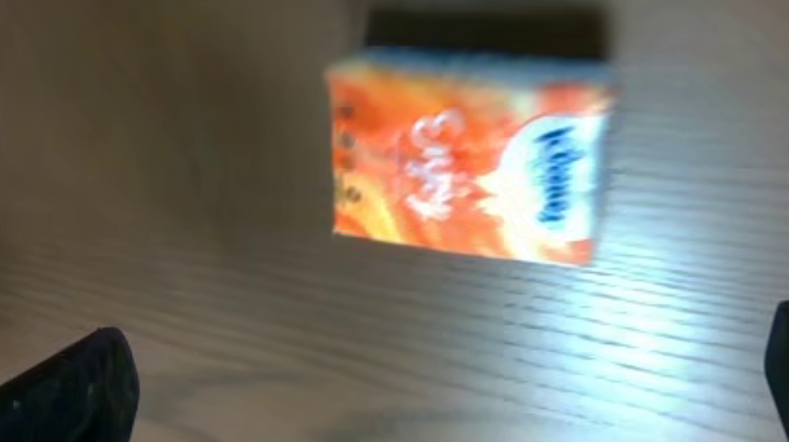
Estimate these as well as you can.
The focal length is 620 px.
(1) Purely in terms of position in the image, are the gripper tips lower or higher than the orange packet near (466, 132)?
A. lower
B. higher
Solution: A
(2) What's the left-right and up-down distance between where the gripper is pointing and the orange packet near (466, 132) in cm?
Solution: 0.7 cm right / 0.6 cm up.
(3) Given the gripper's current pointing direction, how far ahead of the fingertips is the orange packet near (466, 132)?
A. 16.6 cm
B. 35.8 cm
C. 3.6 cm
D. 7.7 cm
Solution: D
